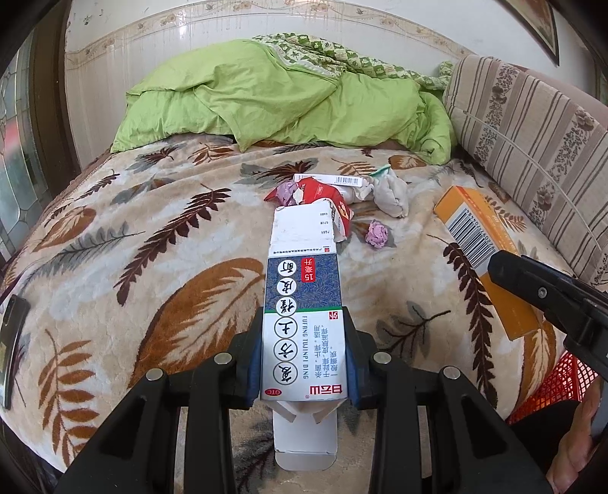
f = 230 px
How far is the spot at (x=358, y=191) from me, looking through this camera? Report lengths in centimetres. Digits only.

32.3

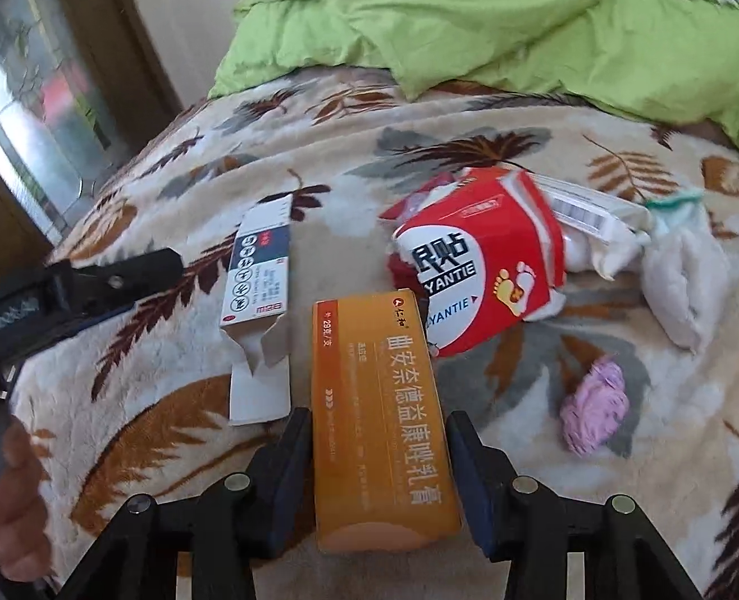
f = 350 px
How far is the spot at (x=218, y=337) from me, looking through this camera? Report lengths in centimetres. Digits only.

19.0

